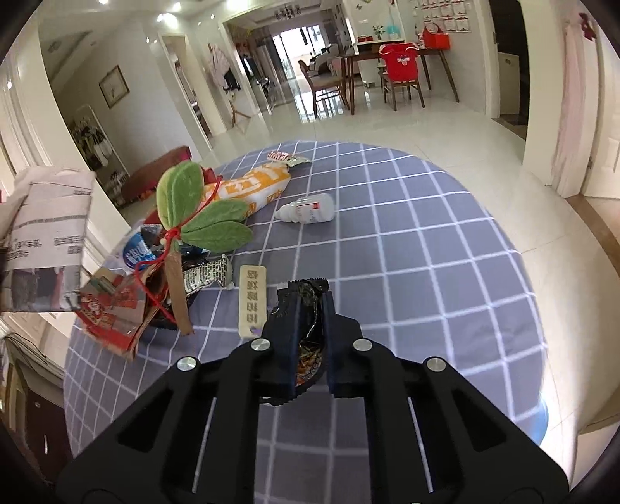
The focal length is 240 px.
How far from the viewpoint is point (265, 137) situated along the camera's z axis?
2660 millimetres

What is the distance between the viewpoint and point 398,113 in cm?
220.8

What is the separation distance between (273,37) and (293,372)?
5.596 metres

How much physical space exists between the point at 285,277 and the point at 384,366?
4.87 inches

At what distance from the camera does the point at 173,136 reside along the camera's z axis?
2.481 m

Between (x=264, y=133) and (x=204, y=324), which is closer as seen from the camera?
(x=204, y=324)

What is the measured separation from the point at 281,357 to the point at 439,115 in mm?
2639

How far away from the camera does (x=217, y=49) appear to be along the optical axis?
2.750 meters

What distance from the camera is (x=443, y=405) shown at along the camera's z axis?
44 mm

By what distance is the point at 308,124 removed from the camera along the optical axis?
2563 mm

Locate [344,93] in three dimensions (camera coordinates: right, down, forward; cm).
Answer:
(39.6, -178.9, 255.0)

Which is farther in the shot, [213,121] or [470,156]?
[213,121]

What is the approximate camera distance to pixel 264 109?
3955mm

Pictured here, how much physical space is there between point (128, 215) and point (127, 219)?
100 mm

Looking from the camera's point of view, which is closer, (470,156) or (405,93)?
(470,156)

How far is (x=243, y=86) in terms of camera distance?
3.375m

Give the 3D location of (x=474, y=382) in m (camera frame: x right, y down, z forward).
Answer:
(0.088, 0.078, 0.089)

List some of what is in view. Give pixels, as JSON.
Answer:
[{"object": "crinkly black snack bag", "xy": [308, 355]}]
